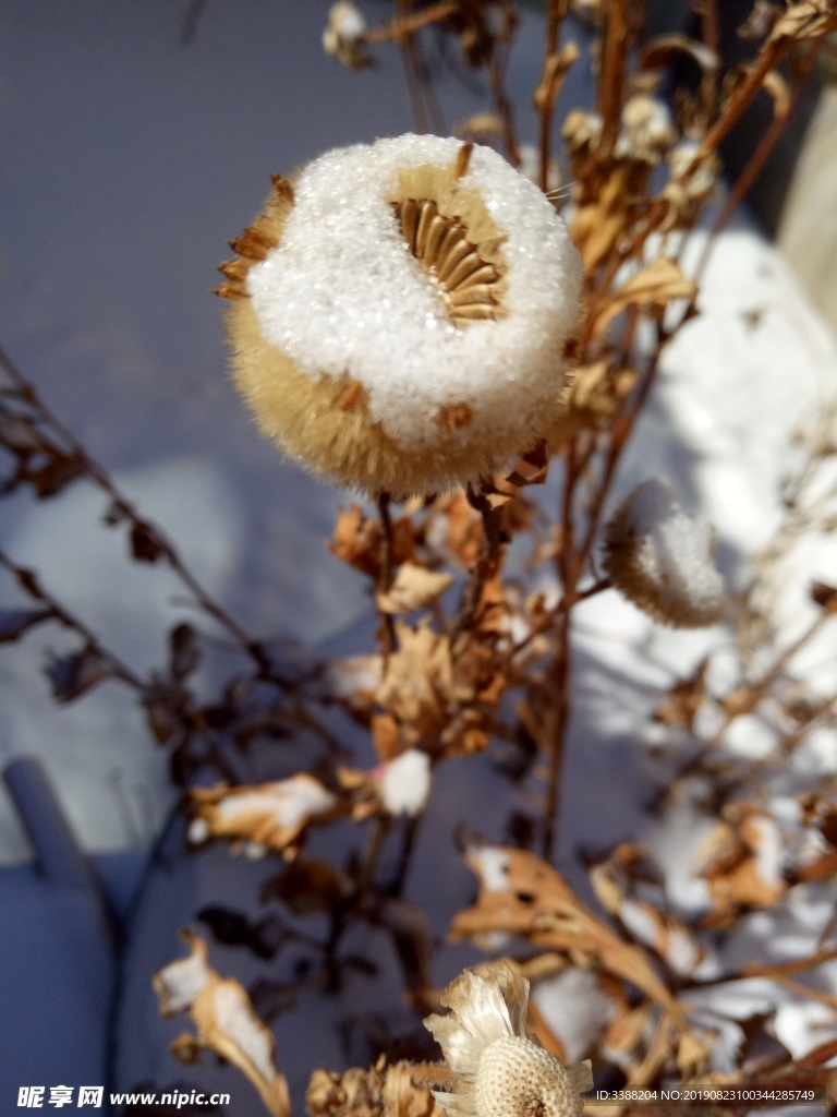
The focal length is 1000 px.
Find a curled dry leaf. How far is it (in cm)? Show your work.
Position in the image: (552, 921)
Opposite edges: (466, 863), (686, 1025)
Span in pixels = sqrt((686 - 466)**2 + (1025 - 863)**2) = 273 px
Real span ~ 2.7 cm
Distance = focal length * real span / span in pixels = 1000 * 2.7 / 273 = 9.9 cm
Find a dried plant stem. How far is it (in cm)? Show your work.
Position in the image: (557, 731)
Opposite edges: (548, 860), (568, 608)
Span in pixels = sqrt((568 - 548)**2 + (860 - 608)**2) = 253 px
Real span ~ 2.8 cm
Distance = focal length * real span / span in pixels = 1000 * 2.8 / 253 = 11.1 cm
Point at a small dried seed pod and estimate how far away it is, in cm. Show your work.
Position in the image: (404, 316)
Opposite edges: (320, 473), (492, 152)
Span in pixels = sqrt((492 - 320)**2 + (473 - 152)**2) = 364 px
Real span ~ 2.0 cm
Distance = focal length * real span / span in pixels = 1000 * 2.0 / 364 = 5.5 cm
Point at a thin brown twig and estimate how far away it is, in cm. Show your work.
Position in the image: (756, 159)
Opposite edges: (694, 278), (817, 46)
Span in pixels = sqrt((817 - 694)**2 + (278 - 46)**2) = 263 px
Real span ~ 2.6 cm
Distance = focal length * real span / span in pixels = 1000 * 2.6 / 263 = 9.9 cm
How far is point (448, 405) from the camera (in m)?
0.05
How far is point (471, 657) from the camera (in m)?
0.09
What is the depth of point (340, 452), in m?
0.06
